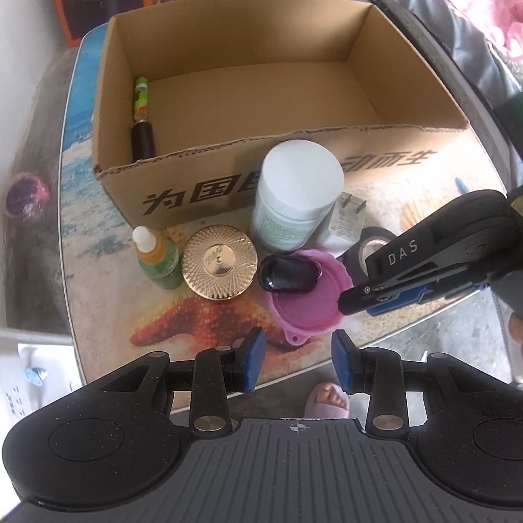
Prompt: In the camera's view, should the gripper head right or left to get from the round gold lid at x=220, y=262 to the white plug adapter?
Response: right

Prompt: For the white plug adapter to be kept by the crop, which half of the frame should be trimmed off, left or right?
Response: left

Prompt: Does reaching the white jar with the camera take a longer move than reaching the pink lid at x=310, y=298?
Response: no

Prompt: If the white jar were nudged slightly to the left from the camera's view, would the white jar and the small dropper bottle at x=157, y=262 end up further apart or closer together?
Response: closer together

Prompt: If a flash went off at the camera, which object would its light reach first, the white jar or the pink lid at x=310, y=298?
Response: the white jar

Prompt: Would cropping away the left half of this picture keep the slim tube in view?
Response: no

